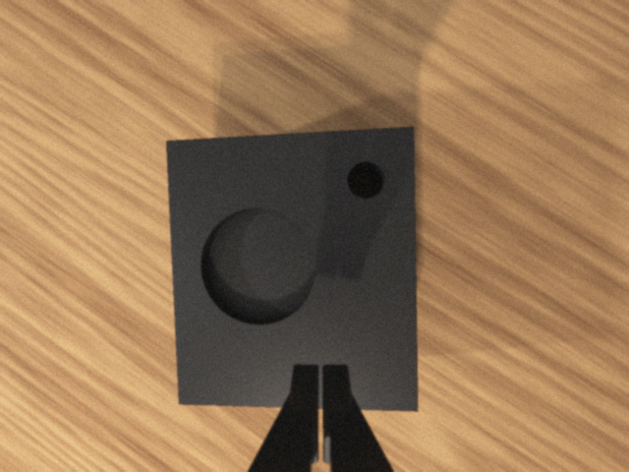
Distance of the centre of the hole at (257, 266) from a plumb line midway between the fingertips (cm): 4.4
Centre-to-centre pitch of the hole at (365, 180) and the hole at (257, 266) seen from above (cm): 5.9
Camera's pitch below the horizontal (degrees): 84
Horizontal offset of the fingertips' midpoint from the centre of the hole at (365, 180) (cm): 7.1
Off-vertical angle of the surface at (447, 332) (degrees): 90
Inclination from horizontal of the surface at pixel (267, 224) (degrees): 0
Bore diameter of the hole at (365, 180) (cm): 1.5
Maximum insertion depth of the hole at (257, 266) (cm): 0.7
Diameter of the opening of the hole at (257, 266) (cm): 5.1
